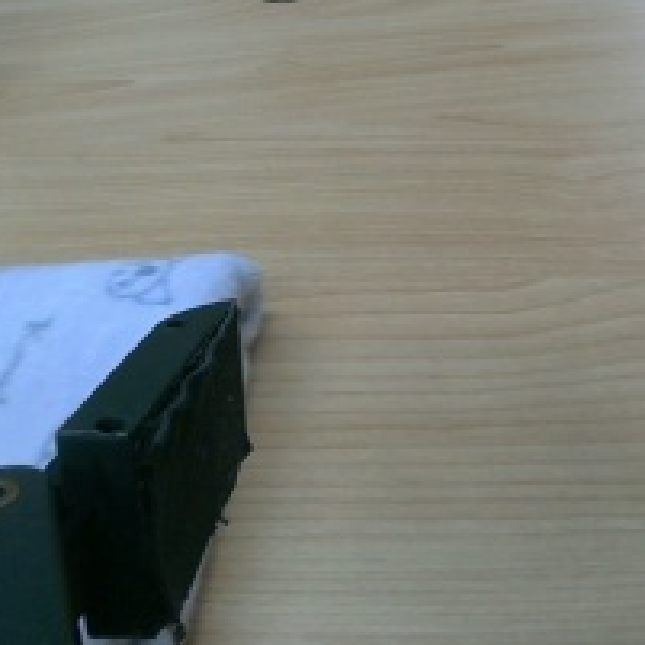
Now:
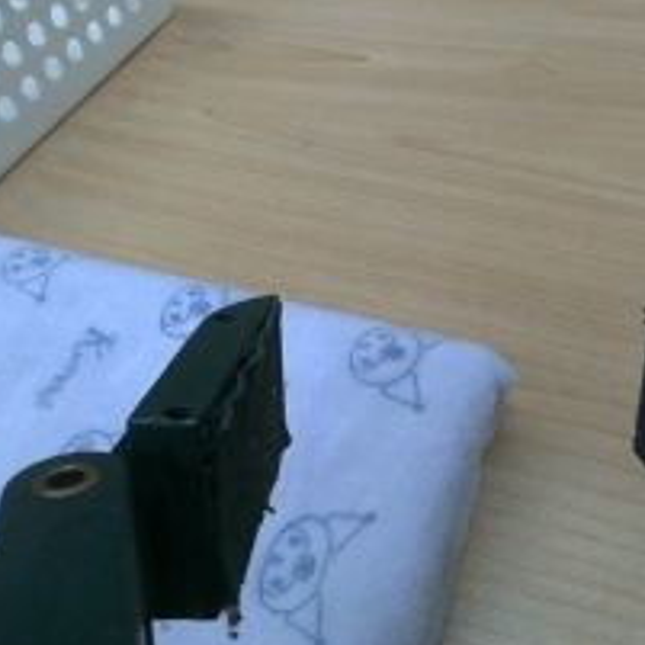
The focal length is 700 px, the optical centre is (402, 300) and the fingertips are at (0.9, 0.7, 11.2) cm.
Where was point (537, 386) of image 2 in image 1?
[301, 295]
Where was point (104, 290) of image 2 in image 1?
out of view
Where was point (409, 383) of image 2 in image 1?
[159, 288]
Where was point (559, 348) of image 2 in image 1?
[318, 262]
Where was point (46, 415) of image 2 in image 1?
out of view
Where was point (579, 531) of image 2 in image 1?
[341, 391]
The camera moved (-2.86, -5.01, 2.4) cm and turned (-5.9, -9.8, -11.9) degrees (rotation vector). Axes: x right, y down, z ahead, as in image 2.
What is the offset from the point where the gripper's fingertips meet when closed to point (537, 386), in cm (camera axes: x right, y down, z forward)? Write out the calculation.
Match in image 1: (301, 295)
Lens distortion: small
Without the rotation = (301, 295) rotated by (5.9, 9.8, 11.9) degrees = (431, 215)
Shift in y = 215 - 386 = -171 px
Pixels from centre = 215 - 300 = -85 px
Depth = (focal length * move down - pixels from centre * move ahead) / shift = (700 * (-5.01) - (-85) * 2.4) / (-171) = (-3507 - (-204)) / (-171) = -3303 / (-171) = 19.3 cm
Right of the camera = (x - centre x) * depth / focal length = (537 - 402) * 19.3 / 700 = 3.7 cm
Down from the camera = (y - centre y) * depth / focal length = (386 - 300) * 19.3 / 700 = 2.4 cm
Offset = (right, down, depth) - fingertips = (3.7, 2.4, 19.3) - (0.9, 0.7, 11.2) = (2.8, 1.7, 8.1) cm
Would closing now pinch that exact spot? no
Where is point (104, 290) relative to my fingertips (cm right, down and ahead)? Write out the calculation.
Match in image 1: out of view, so can't triangulate
Estimated depth ≈ 19.9 cm
Right of the camera = (x - centre x) * depth / focal length = (104 - 402) * 19.9 / 700 = -8.5 cm
Down from the camera = (y - centre y) * depth / focal length = (290 - 300) * 19.9 / 700 = -0.3 cm
Offset = (right, down, depth) - fingertips = (-8.5, -0.3, 19.9) - (0.9, 0.7, 11.2) = (-9.4, -1.0, 8.7) cm
Would closing now pinch that exact spot? no
